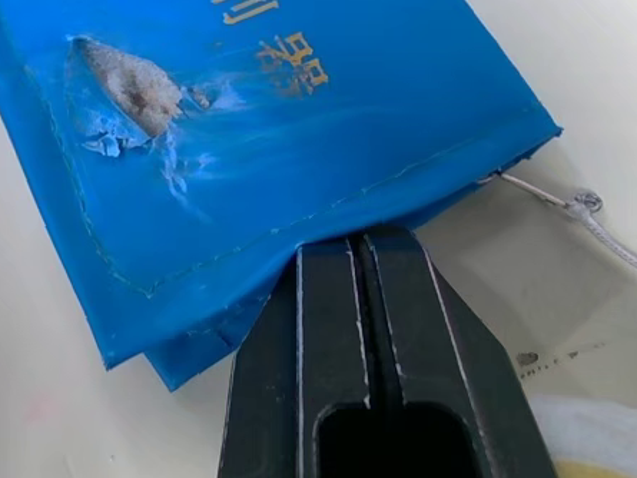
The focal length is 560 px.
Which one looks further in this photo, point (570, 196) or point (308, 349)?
point (570, 196)

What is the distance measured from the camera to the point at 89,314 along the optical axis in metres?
0.088

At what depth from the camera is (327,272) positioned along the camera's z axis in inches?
3.15

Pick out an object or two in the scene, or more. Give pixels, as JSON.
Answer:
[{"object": "thin white cord", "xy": [634, 262]}]

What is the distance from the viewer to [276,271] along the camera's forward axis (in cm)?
8.9

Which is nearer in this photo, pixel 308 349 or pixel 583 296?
pixel 308 349

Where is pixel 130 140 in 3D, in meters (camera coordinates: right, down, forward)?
(-0.034, -0.017, 0.097)

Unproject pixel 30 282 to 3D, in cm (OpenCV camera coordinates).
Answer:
(-4.9, 0.7, 9.3)

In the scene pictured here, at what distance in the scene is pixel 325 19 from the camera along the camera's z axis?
4.27 inches

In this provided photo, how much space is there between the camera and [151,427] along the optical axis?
92 millimetres

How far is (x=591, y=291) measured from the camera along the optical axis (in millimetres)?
111

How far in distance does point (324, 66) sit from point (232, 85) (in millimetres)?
18

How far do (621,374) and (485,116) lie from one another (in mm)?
53

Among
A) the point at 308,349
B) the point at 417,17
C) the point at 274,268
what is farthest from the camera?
the point at 417,17

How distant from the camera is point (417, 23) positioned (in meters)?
0.109

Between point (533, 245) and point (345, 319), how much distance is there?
0.189 ft

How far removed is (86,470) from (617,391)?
0.093 metres

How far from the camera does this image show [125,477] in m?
0.091
